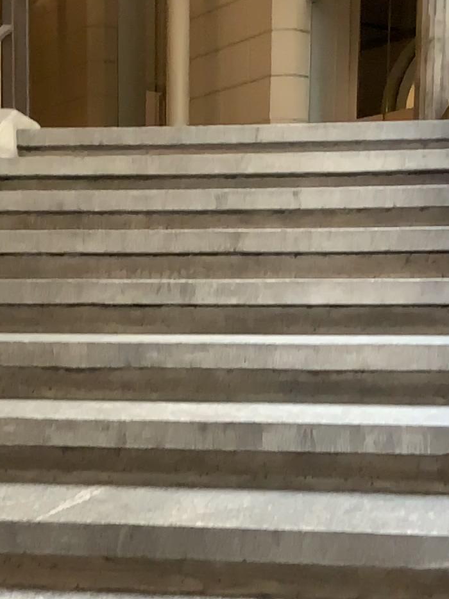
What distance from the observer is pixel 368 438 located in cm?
223

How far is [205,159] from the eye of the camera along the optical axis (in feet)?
12.9

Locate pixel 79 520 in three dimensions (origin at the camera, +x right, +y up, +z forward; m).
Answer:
(-0.28, -0.42, 1.93)

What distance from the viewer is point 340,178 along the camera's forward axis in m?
3.74

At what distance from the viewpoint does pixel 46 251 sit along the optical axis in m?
3.33

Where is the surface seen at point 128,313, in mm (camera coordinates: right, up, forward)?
(-277, -41, 2951)

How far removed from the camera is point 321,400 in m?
2.40

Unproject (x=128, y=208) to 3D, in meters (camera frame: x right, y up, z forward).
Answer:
(-0.34, 0.32, 3.62)

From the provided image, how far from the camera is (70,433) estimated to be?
7.50ft

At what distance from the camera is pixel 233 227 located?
11.3ft

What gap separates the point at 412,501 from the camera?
2044mm

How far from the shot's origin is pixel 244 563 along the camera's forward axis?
1915 mm
